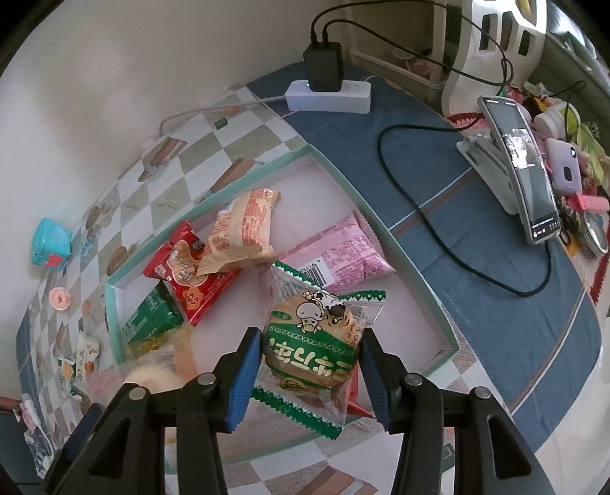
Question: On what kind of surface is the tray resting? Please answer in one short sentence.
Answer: The tray is resting on a surface covered with a patterned, checked cloth.

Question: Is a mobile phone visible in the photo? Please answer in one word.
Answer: Yes

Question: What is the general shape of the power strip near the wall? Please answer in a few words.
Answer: A rectangular block

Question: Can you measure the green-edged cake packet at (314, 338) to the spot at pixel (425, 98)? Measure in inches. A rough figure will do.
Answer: Looks like 15 inches.

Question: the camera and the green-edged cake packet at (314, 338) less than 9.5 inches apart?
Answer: yes

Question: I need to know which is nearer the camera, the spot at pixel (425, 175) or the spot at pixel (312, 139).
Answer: The spot at pixel (425, 175) is closer.

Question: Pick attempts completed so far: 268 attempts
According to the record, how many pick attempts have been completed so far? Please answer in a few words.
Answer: 268 attempts

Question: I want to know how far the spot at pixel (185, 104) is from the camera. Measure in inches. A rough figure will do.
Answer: 14 inches from the camera.

